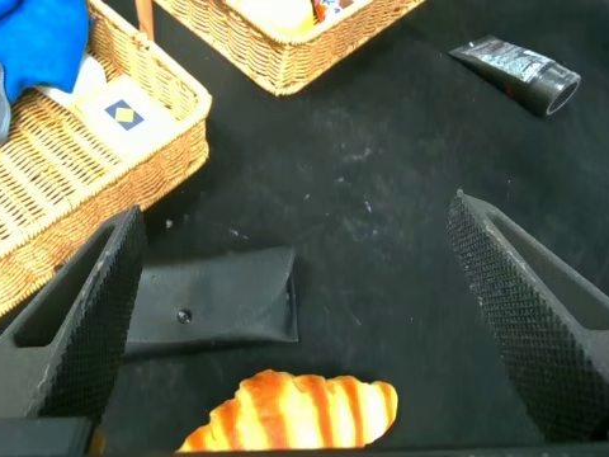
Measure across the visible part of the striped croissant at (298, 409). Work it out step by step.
Real size ≈ 12.3 cm
Endpoints: (212, 411), (396, 407)
Apparent size = sqrt((396 - 212)^2 + (411 - 407)^2) = 184 px
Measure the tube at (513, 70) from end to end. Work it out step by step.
Real size ≈ 12.9 cm
Endpoints: (467, 44), (568, 100)
Apparent size = sqrt((568 - 467)^2 + (100 - 44)^2) = 115 px
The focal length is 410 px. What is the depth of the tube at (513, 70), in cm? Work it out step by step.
Distance = focal length * real size / apparent size = 410 * 12.9 / 115 = 46.0 cm
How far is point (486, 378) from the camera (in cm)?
31.2
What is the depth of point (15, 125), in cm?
36.3
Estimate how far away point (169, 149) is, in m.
0.32
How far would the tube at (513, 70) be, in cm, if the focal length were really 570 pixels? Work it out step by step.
Distance = focal length * real size / apparent size = 570 * 12.9 / 115 = 63.9 cm
